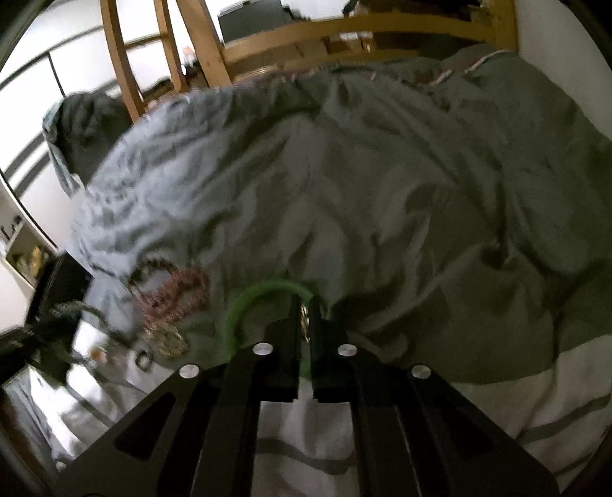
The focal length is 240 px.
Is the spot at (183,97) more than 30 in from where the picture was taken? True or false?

False

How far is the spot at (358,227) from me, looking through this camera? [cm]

17.5

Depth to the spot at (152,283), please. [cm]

19.4

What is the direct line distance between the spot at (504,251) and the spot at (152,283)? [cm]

30.5

